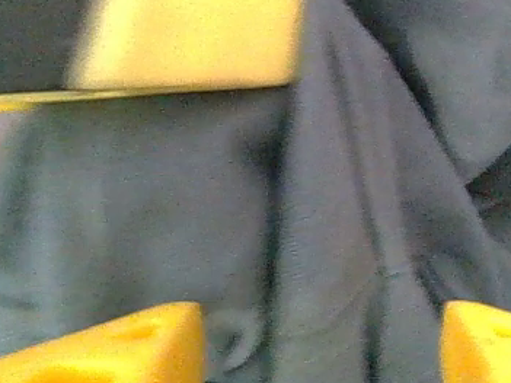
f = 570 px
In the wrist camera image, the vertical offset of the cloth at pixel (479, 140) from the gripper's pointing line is seven millimetres up.
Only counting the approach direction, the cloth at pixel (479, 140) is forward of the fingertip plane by fifty-one millimetres.
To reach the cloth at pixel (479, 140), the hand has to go right.
